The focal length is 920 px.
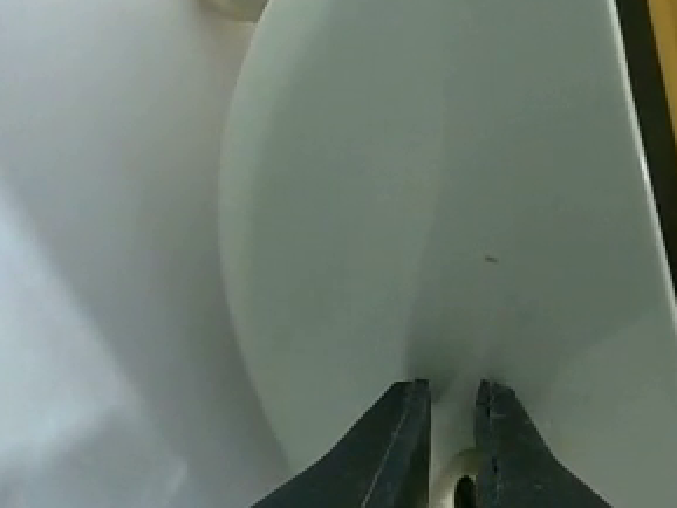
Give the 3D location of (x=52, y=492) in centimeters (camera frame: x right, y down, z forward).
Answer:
(-4.3, 3.7, 14.8)

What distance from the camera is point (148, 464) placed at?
16.8 centimetres

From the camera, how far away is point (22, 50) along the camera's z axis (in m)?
0.159

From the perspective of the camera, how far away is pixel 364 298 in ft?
0.458

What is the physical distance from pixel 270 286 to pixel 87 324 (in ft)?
0.117

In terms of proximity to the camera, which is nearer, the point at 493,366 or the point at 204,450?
the point at 493,366

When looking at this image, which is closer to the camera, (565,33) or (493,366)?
(565,33)

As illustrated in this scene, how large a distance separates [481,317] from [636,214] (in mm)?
28

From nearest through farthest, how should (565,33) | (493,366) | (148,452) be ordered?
1. (565,33)
2. (493,366)
3. (148,452)

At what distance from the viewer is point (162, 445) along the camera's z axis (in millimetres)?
173

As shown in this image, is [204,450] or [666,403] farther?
[204,450]

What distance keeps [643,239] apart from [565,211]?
11 millimetres

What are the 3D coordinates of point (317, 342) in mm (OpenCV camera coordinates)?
(-3, 14, 147)

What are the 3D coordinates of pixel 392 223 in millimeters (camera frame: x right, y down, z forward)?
(8, -4, 132)

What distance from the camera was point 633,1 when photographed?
6.39 inches

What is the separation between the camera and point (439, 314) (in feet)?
0.446

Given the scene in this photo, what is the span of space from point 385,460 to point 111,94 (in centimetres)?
9.9

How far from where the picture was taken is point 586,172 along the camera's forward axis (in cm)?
11.7

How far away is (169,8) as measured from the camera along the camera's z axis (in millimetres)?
199

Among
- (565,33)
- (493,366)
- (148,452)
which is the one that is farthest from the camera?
(148,452)

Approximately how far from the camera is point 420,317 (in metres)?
0.137

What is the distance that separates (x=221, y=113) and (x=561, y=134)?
109 millimetres
